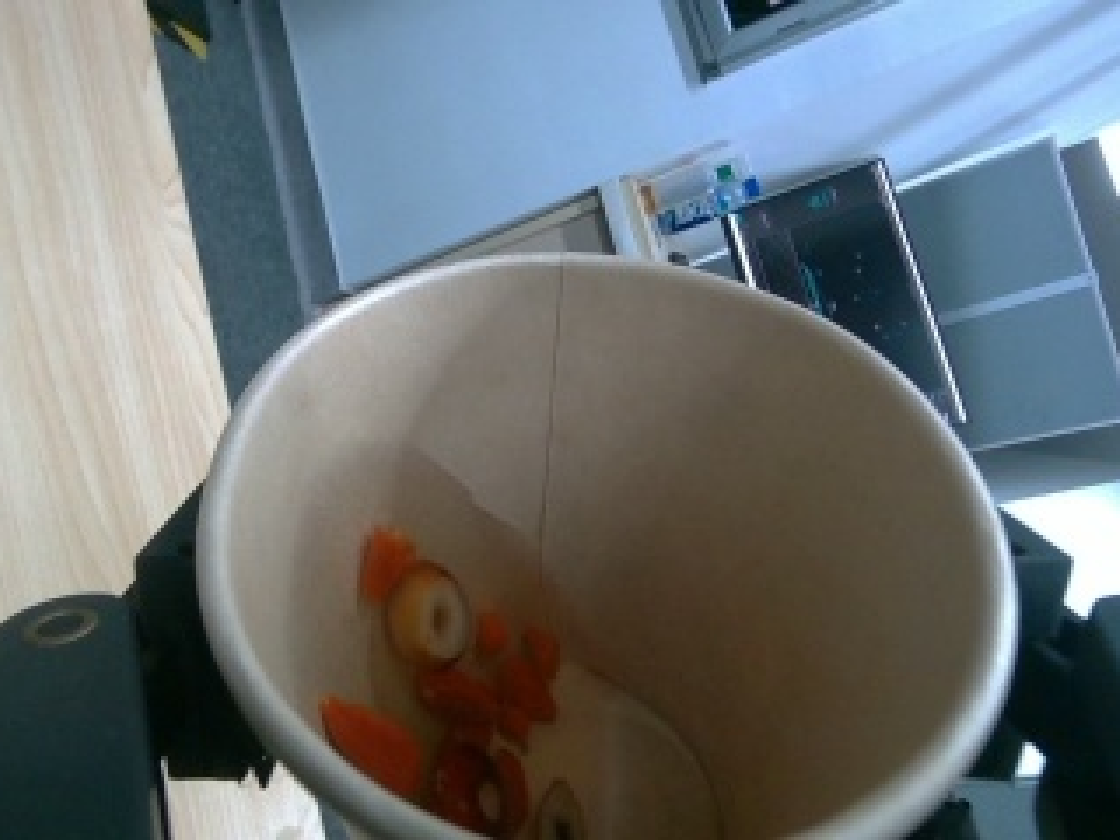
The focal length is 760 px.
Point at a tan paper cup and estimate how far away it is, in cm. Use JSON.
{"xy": [684, 481], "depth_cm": 11.1}
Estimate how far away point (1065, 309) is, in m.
1.759
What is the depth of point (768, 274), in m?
1.712
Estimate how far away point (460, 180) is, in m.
1.547
